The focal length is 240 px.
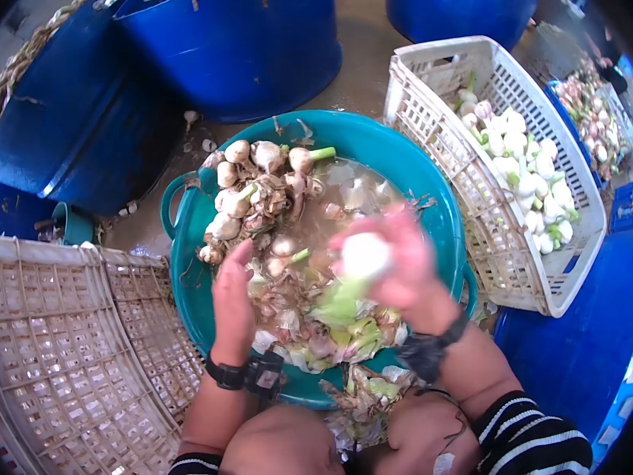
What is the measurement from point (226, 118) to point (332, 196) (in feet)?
1.470

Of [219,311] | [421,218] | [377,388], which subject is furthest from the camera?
[421,218]

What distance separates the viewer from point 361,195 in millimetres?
503

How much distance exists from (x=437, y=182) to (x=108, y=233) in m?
1.008

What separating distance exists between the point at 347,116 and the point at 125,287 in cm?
60.4

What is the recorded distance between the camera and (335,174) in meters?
0.509

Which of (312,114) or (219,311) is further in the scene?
(312,114)

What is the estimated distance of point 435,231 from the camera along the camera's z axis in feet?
1.418

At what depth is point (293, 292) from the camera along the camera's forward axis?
47.1 centimetres

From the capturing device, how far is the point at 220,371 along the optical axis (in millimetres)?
247

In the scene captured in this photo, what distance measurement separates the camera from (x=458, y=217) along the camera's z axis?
0.390 m

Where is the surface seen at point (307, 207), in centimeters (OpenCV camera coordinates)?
(-1.8, -6.2, 49.7)

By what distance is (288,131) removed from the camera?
46.1 cm

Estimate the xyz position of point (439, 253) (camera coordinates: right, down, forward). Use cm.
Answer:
(23.5, 3.0, 42.2)

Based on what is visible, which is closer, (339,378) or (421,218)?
(339,378)

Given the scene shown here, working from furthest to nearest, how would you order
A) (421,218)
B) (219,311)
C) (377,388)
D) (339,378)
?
(421,218)
(339,378)
(377,388)
(219,311)

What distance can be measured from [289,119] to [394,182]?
251 millimetres

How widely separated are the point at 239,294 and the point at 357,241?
13.9 centimetres

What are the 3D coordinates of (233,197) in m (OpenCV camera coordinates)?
(-0.144, -0.071, 0.404)

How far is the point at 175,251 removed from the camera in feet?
1.392

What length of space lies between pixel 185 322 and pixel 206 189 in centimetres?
27.2

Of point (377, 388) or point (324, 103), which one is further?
point (324, 103)

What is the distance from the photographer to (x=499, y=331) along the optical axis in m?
0.489
